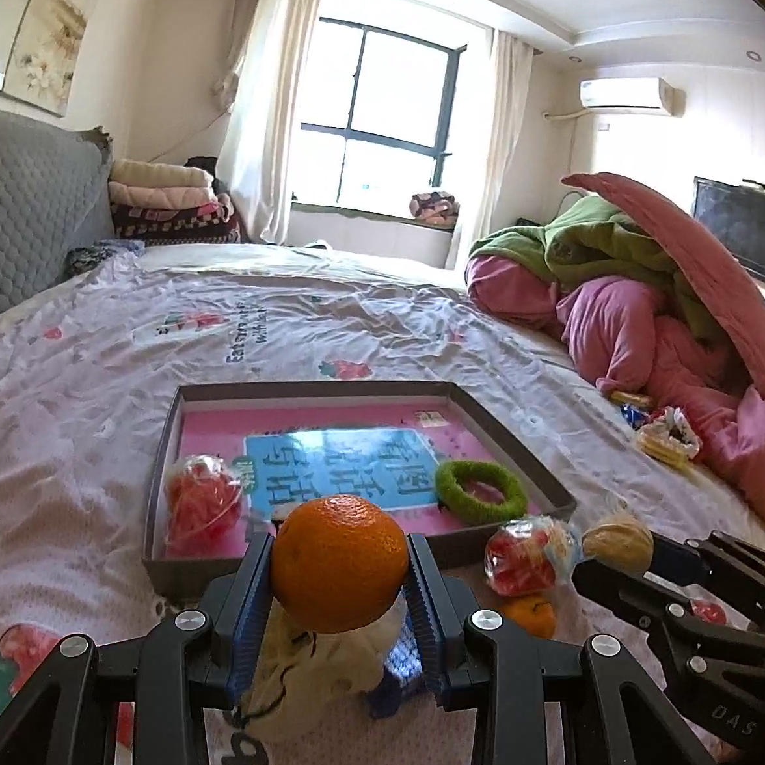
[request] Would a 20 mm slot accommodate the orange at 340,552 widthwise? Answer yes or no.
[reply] No.
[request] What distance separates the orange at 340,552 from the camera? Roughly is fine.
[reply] About 98 mm.
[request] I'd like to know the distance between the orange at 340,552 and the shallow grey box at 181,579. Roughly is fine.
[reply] About 145 mm.
